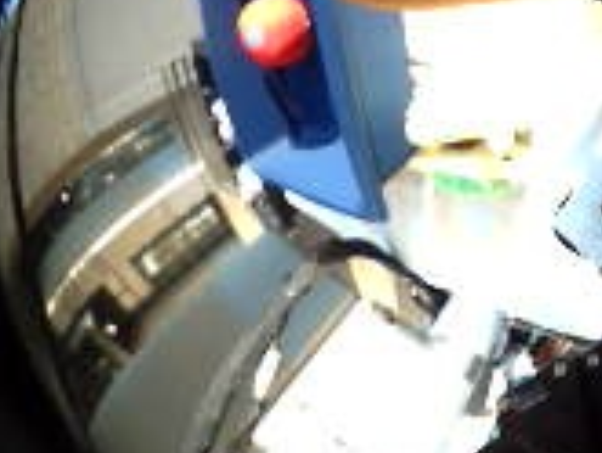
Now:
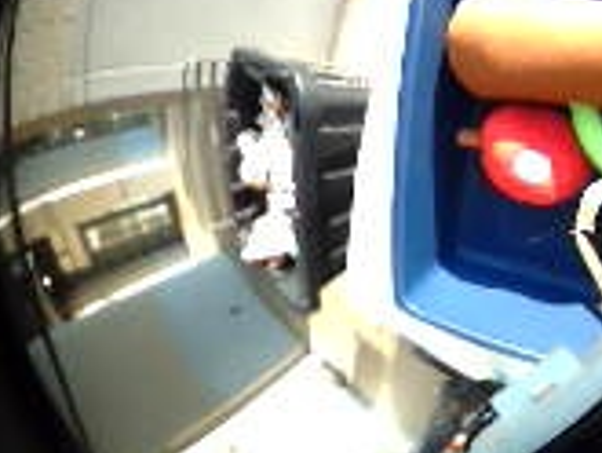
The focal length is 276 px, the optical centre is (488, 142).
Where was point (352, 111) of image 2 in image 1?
hidden
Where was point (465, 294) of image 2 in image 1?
[286, 155]
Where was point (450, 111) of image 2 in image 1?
hidden
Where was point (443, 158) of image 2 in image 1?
hidden
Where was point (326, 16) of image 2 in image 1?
out of view
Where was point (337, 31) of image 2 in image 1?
out of view
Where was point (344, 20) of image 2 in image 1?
out of view
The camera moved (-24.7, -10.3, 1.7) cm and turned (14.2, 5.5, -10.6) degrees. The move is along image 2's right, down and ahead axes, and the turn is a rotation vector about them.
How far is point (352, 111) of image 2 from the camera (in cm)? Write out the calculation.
Match in image 1: hidden, so can't triangulate
Depth ~ 48.8 cm
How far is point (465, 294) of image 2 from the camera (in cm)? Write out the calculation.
Match in image 1: (286, 155)
Lens distortion: too large to triangulate
Depth ~ 23.2 cm
